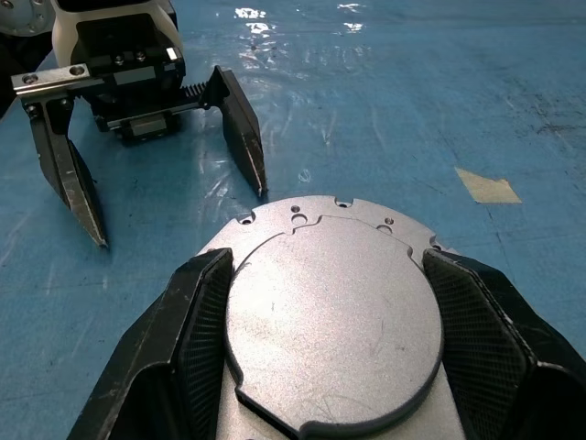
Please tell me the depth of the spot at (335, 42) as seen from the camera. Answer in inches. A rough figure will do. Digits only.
12
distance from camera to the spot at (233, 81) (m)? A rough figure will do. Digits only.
0.20
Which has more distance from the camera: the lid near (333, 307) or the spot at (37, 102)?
spot at (37, 102)
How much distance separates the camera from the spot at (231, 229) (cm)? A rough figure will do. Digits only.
11
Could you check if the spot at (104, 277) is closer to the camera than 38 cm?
yes
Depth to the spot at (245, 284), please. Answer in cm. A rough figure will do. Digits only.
9
